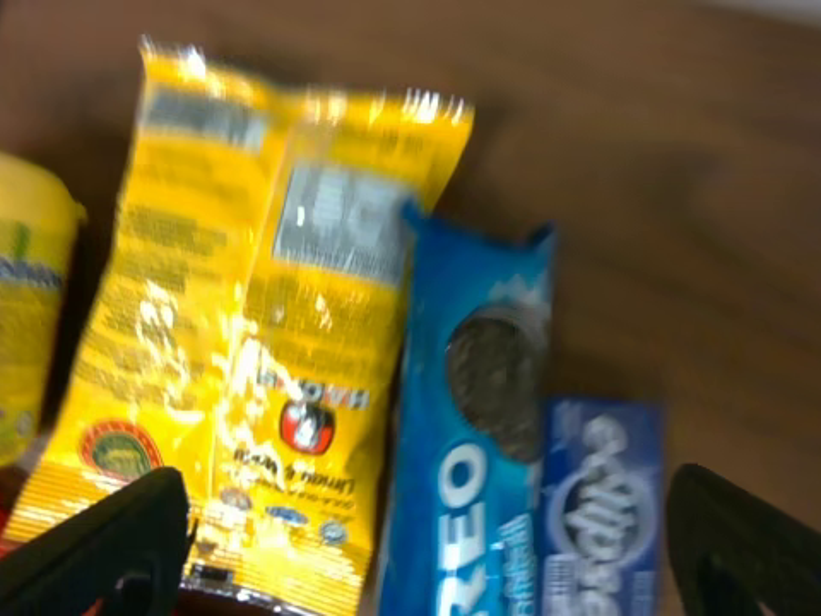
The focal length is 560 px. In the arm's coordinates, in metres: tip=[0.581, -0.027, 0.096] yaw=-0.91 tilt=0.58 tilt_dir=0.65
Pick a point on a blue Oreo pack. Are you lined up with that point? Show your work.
Blue Oreo pack: at (466, 447)
Where the gripper would land: (417, 461)
Error right in the image: about 0.014 m
Error up in the image: about 0.005 m
Image right, in the arm's axes = (cos(yaw), sin(yaw)) = (cos(-0.91), sin(-0.91)) = (0.614, -0.790)
Image up, in the arm's axes = (-sin(yaw), cos(yaw)) = (0.790, 0.614)
Move = error right * image right + error up * image up = 0.014 * (0.614, -0.790) + 0.005 * (0.790, 0.614) = (0.013, -0.008) m
Goal = tip + move = (0.581, -0.027) + (0.013, -0.008) = (0.594, -0.035) m
Length of the move = sqrt(0.013^2 + (-0.008)^2) = 0.015 m
Lined up (within 0.02 m)? 0.015 < 0.02, so yes
